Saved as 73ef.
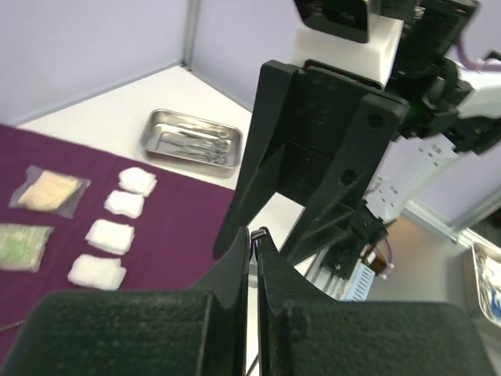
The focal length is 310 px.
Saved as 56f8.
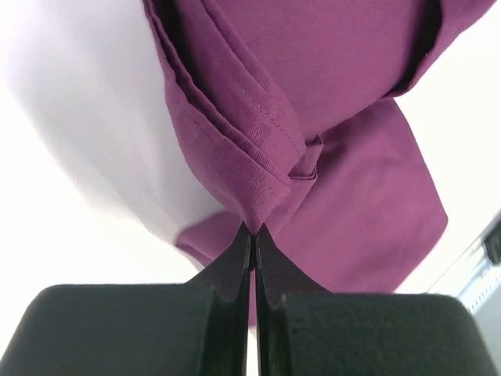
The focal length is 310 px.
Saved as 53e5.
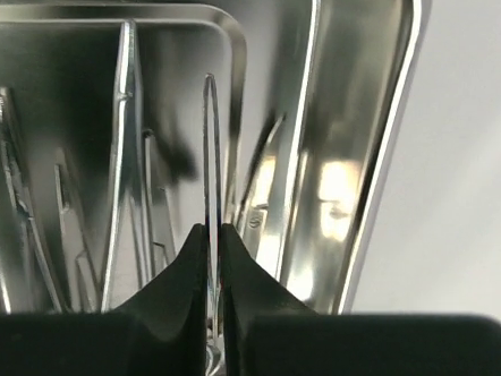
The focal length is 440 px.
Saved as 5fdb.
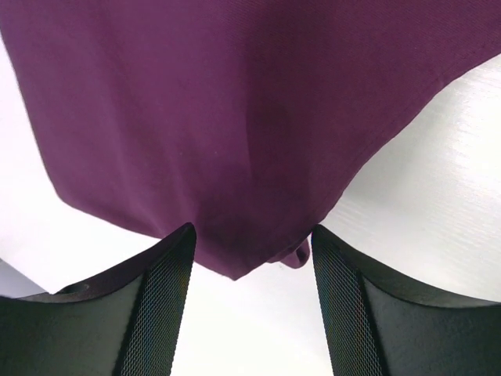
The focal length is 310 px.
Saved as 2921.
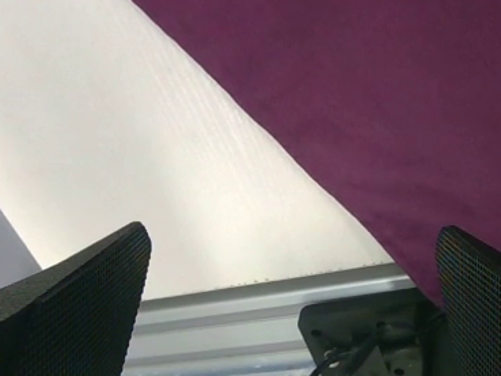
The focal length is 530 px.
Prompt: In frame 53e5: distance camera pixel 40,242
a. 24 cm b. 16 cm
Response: b. 16 cm

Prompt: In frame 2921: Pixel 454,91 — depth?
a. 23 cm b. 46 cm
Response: a. 23 cm

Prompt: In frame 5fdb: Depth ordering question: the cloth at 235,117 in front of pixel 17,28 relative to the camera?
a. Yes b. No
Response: a. Yes

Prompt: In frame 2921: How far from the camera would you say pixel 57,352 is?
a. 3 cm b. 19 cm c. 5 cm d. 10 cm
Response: d. 10 cm

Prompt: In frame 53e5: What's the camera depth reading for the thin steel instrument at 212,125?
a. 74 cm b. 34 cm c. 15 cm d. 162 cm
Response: c. 15 cm

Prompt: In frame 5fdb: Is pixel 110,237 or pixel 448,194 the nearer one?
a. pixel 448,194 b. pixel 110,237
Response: a. pixel 448,194

